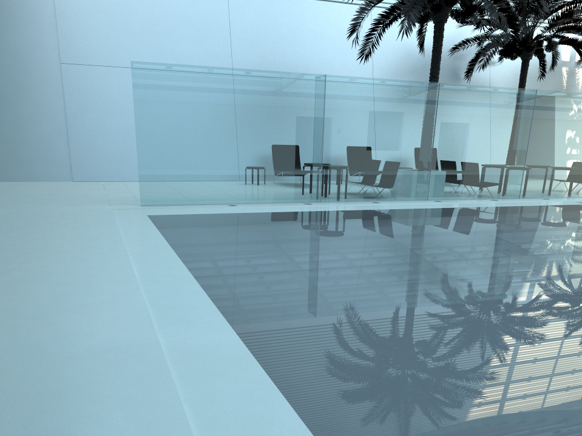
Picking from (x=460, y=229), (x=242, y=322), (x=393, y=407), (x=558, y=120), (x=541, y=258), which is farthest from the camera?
(x=558, y=120)

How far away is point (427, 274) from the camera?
5970 millimetres

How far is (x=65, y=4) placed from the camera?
1637 centimetres

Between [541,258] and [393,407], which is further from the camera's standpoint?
[541,258]

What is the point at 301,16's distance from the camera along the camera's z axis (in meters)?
18.9

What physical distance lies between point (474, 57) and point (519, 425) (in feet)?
65.3

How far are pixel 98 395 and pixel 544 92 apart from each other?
548 inches

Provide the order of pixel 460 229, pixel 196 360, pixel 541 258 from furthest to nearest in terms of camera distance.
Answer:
pixel 460 229
pixel 541 258
pixel 196 360

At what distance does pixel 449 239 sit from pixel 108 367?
243 inches

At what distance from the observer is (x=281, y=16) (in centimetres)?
1861

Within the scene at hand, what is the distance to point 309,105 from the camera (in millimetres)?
11847

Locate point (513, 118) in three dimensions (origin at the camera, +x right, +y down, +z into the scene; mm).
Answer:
(5481, -2397, 13731)

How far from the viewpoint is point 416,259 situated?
6.72 metres

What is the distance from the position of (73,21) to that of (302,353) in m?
15.6

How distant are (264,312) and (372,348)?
3.68 feet

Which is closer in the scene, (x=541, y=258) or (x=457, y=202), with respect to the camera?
(x=541, y=258)

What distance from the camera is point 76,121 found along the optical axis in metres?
16.2

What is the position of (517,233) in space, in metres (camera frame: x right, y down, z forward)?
(3.79, 0.27, 8.92)

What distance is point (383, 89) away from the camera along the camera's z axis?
488 inches

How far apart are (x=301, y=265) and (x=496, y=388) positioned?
336 cm

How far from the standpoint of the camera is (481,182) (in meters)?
13.7

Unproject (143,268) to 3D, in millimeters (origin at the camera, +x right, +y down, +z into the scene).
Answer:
(-1619, 557, 5815)

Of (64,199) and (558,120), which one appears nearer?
(64,199)
